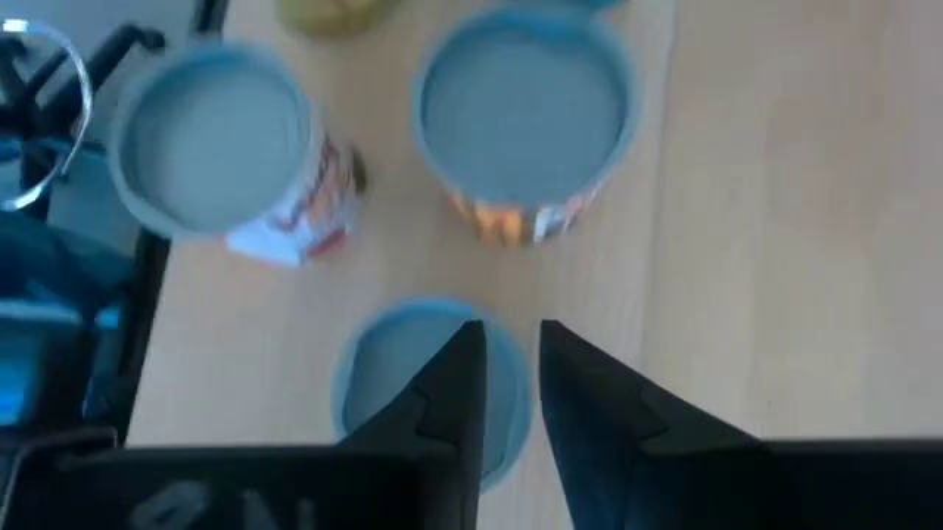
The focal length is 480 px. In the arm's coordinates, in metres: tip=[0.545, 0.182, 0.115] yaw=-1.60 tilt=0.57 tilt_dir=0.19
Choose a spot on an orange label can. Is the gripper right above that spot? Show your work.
Orange label can: pixel (526, 125)
Going straight down, the gripper lands at: (525, 348)
Offset right in the picture: about 0.002 m
Offset up in the picture: about 0.064 m
Picture right, in the arm's axes = (cos(yaw), sin(yaw)) = (cos(-1.60), sin(-1.60)) = (-0.029, -1.000)
Picture up, in the arm's axes = (-sin(yaw), cos(yaw)) = (1.000, -0.029)
Move = offset right * picture right + offset up * picture up = 0.002 * (-0.029, -1.000) + 0.064 * (1.000, -0.029) = (0.064, -0.004) m
Goal = tip + move = (0.545, 0.182) + (0.064, -0.004) = (0.609, 0.178) m
Distance to move = sqrt(0.064^2 + (-0.004)^2) = 0.064 m
Lined up (within 0.02 m)? 0.064 >= 0.02, so no
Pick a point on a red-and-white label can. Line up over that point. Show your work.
Red-and-white label can: pixel (221, 147)
Going straight down, the gripper lands at: (525, 348)
Offset right in the picture: about -0.095 m
Offset up in the picture: about 0.061 m
Picture right, in the arm's axes = (cos(yaw), sin(yaw)) = (cos(-1.60), sin(-1.60)) = (-0.029, -1.000)
Picture up, in the arm's axes = (-sin(yaw), cos(yaw)) = (1.000, -0.029)
Move = offset right * picture right + offset up * picture up = -0.095 * (-0.029, -1.000) + 0.061 * (1.000, -0.029) = (0.064, 0.093) m
Goal = tip + move = (0.545, 0.182) + (0.064, 0.093) = (0.609, 0.275) m
Distance to move = sqrt(0.064^2 + 0.093^2) = 0.113 m
Lined up before moving (within 0.02 m)? 0.113 >= 0.02, so no
